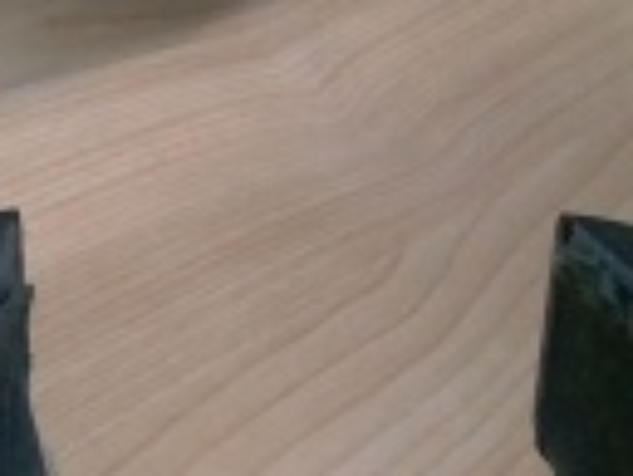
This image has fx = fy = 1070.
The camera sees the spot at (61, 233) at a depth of 220 mm.
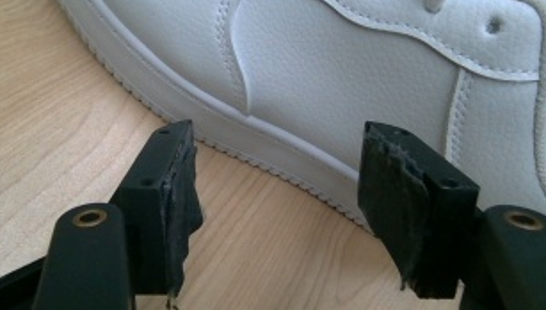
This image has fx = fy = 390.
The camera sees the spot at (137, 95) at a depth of 159 mm.
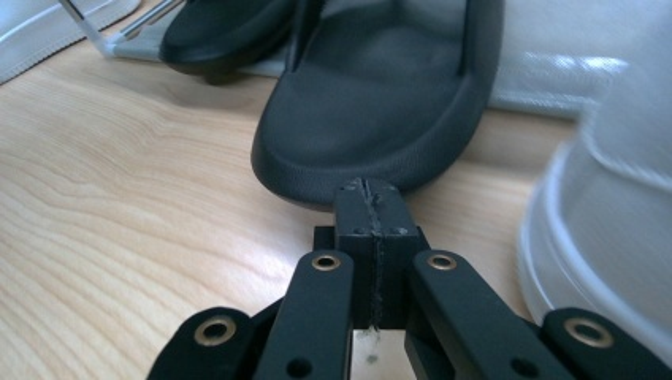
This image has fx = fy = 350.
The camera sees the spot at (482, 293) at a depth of 62 mm.
